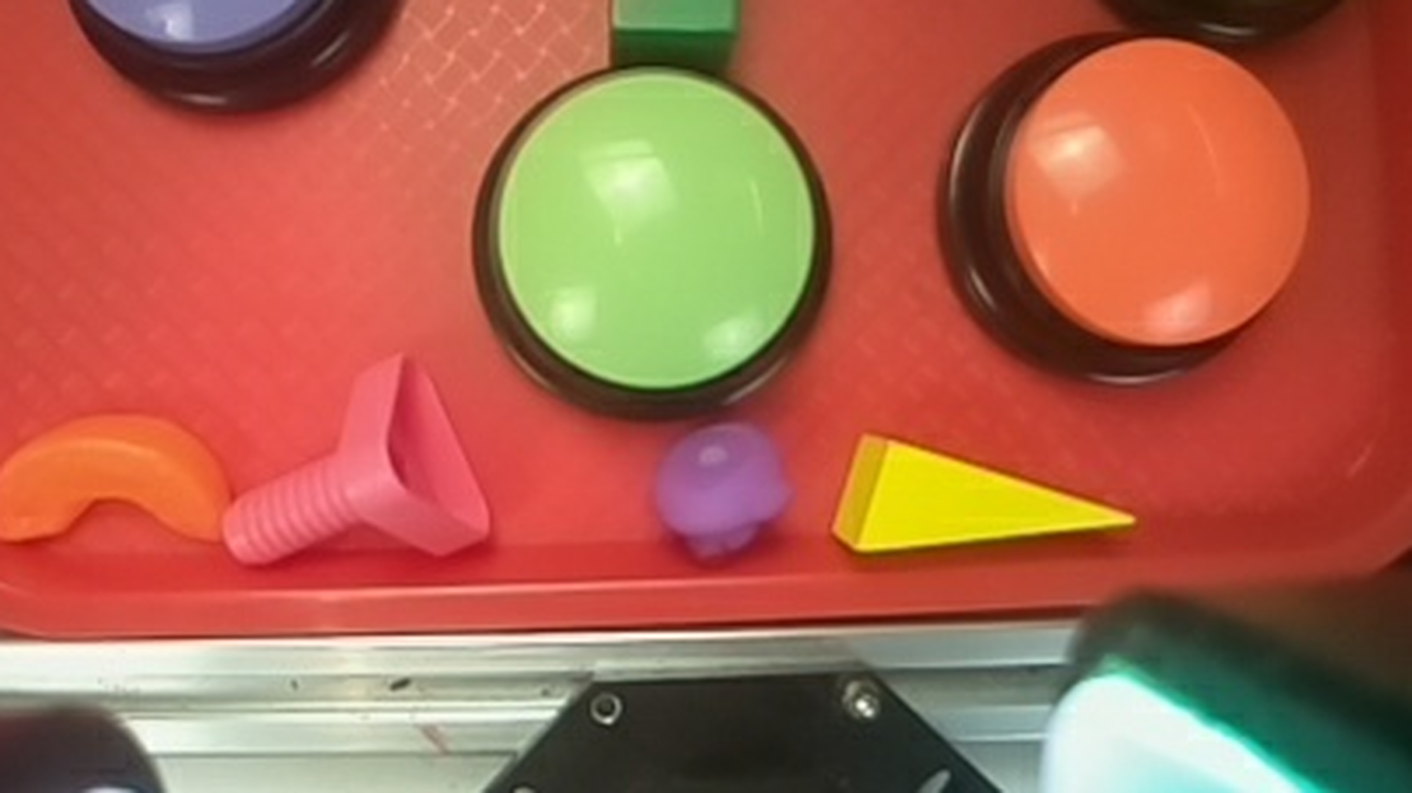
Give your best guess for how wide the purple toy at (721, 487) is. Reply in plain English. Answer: I'd estimate 1.2 inches.
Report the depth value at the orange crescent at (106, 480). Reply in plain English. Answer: The depth is 10.7 inches.
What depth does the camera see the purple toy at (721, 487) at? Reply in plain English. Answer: Depth: 10.5 inches.
